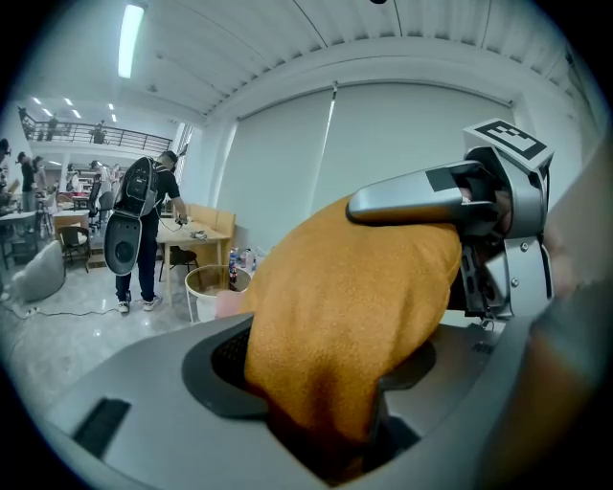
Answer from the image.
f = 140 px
distance from camera to the spot at pixel column 326, row 189 in centimeters?

Approximately 121.9 cm.

Where along the depth axis is the spot at pixel column 332, row 144, counting from the camera in centimeters?

Approximately 116.0 cm.

Which is further off, the spot at pixel column 343, row 148 or the spot at pixel column 254, row 245?

The spot at pixel column 254, row 245.

So how far away from us is the spot at pixel column 182, row 315 in this picture in centimeters?

Approximately 107.3 cm.

Which sits closer to the camera, the spot at pixel column 191, row 224 or the spot at pixel column 373, row 170, in this frame?

The spot at pixel column 373, row 170.

